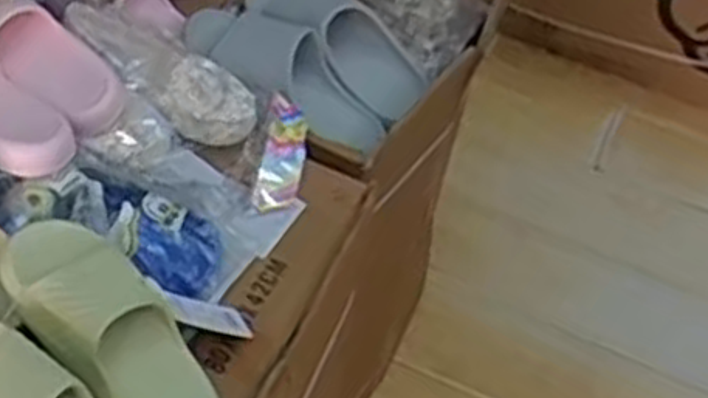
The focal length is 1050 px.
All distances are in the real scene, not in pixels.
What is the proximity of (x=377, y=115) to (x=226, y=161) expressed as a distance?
0.715ft

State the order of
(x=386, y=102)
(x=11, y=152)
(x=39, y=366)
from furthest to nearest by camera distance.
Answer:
(x=386, y=102), (x=11, y=152), (x=39, y=366)

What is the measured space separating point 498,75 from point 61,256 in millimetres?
1583

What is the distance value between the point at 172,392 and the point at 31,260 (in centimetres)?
15.7

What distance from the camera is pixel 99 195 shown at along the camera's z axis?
0.939 m

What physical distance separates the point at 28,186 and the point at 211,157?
7.59 inches

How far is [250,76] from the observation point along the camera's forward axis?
117.5 centimetres

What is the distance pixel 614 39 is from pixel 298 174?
4.368 feet

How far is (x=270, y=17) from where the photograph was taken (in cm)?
119.3

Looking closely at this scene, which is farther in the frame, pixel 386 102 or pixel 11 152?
pixel 386 102

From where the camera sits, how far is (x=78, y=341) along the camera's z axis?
0.813m

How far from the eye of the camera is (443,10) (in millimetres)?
1278

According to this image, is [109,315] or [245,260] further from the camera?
[245,260]

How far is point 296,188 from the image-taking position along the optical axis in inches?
40.73

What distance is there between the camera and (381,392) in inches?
70.14

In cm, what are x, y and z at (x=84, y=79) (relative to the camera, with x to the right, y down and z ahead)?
(-26.6, -11.8, 101.7)

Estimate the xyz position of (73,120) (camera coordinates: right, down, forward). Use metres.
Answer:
(-0.271, -0.077, 0.995)

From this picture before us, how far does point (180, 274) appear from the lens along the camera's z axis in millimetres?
947

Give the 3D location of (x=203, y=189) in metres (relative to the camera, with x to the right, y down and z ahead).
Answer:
(-0.148, -0.009, 1.023)

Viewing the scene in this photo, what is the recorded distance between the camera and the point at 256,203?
1.026 metres

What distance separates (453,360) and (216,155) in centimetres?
90.4

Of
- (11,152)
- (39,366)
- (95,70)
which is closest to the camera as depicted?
(39,366)
